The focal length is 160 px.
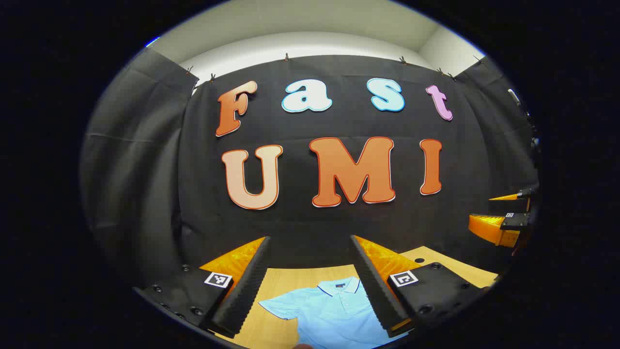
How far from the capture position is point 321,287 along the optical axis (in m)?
0.468

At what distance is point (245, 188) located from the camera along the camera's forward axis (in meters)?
0.659

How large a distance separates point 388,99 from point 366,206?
66.8 centimetres

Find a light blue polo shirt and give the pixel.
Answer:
[329, 312]

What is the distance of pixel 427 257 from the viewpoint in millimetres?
487

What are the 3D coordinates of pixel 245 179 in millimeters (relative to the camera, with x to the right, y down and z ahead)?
(-295, 12, 661)

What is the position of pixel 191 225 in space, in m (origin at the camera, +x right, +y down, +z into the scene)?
(-0.648, 0.298, 0.620)

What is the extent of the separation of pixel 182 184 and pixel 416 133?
1297 millimetres

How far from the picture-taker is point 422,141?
21.40 inches

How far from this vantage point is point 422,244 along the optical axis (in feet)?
1.780

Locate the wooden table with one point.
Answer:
(271,283)

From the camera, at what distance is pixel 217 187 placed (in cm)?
66.5

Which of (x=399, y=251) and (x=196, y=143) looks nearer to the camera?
(x=399, y=251)

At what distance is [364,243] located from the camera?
12.6cm

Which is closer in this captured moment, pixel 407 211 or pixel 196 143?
pixel 407 211

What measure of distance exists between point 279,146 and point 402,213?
640mm

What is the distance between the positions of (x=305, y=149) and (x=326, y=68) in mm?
632

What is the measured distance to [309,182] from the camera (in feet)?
2.152
